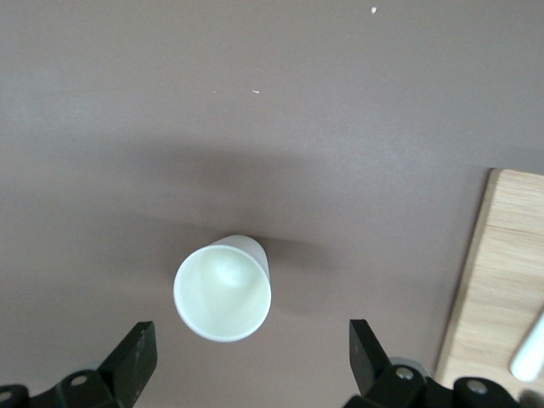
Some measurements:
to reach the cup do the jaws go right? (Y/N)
N
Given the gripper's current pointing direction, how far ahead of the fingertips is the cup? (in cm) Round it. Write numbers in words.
sixteen centimetres
